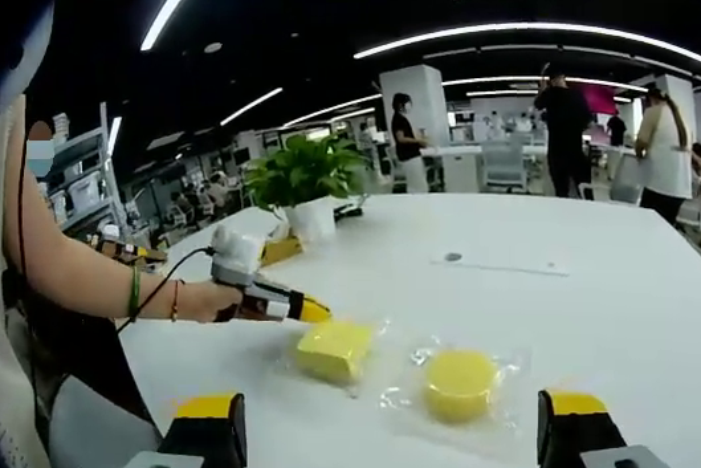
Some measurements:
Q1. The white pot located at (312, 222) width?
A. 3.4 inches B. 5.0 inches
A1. B

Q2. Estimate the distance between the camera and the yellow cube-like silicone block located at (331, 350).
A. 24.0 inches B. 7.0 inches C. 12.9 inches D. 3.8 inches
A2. C

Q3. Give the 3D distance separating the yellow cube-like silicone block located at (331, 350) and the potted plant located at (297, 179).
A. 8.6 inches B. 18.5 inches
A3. B

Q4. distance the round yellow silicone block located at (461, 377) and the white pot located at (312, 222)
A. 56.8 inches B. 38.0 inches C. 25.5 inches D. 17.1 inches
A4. C

